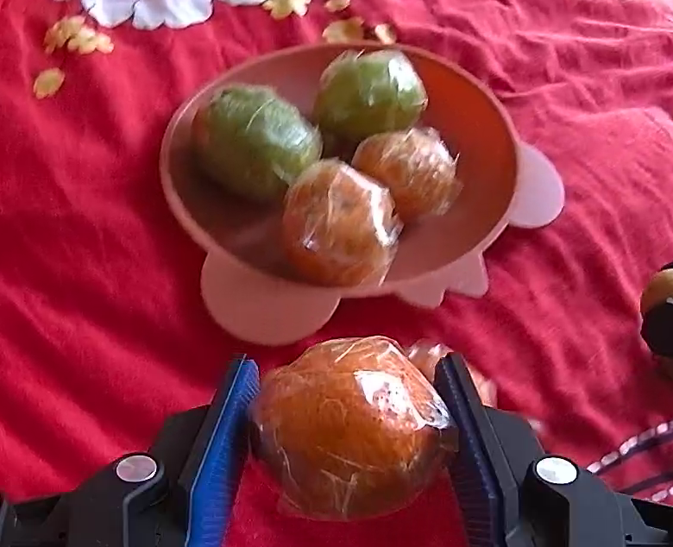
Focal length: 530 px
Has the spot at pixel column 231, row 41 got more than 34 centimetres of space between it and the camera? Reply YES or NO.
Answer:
NO.
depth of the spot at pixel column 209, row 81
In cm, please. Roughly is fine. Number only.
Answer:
22
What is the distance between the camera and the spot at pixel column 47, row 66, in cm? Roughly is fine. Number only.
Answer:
22
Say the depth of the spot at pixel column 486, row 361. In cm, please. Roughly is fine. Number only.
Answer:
19
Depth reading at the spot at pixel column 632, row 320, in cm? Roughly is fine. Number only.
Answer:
21
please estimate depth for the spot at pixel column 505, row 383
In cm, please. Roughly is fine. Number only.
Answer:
19
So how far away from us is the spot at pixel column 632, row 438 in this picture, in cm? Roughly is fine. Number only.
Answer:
18
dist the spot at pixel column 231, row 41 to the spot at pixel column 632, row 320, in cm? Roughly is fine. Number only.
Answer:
24
